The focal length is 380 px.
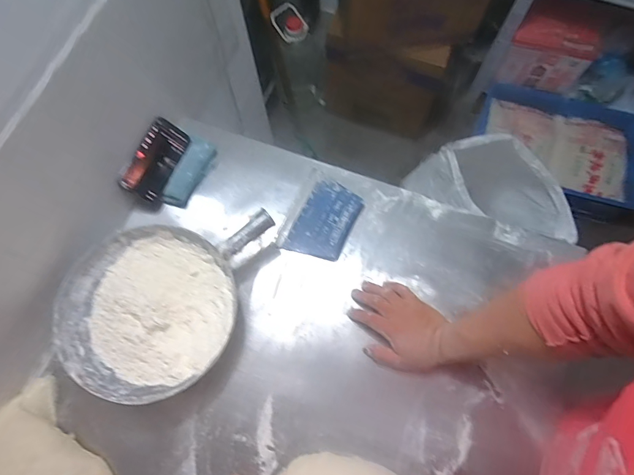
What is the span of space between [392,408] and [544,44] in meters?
1.354

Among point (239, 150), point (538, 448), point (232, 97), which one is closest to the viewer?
point (538, 448)

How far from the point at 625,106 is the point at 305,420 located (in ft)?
5.352

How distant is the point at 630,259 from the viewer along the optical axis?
0.329 m

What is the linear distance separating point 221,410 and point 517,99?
152.3cm

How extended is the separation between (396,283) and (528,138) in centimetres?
112.2

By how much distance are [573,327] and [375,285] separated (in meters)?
0.298

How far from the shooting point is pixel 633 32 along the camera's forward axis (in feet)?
4.068

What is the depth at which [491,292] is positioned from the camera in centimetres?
63.8

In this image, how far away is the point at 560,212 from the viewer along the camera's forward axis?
887 mm

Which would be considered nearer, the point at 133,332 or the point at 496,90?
the point at 133,332

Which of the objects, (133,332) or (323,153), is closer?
(133,332)

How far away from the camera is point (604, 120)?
1432 millimetres

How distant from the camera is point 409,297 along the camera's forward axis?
61.7cm

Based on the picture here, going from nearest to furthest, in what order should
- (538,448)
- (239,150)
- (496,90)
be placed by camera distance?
(538,448)
(239,150)
(496,90)

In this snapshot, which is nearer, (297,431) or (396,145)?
(297,431)

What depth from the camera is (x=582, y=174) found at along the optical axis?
54.90 inches

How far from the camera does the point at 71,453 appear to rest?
21.28 inches

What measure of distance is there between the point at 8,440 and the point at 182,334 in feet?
0.819

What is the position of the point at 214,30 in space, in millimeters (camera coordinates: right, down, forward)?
(-192, -387, 708)

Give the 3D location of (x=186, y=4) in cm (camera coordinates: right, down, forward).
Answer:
(-21.9, -39.2, 63.9)

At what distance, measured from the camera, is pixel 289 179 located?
70.1cm

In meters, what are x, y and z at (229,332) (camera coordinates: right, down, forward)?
(-0.127, 0.138, 0.551)
